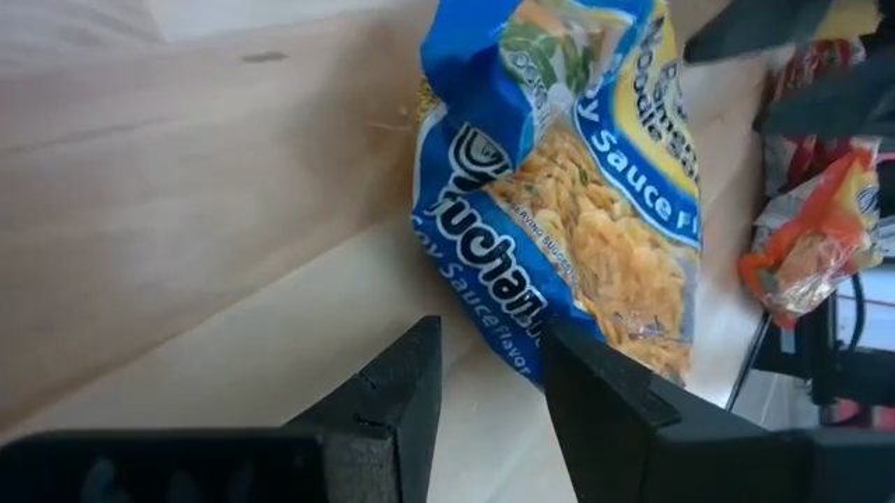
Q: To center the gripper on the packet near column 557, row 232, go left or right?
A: right
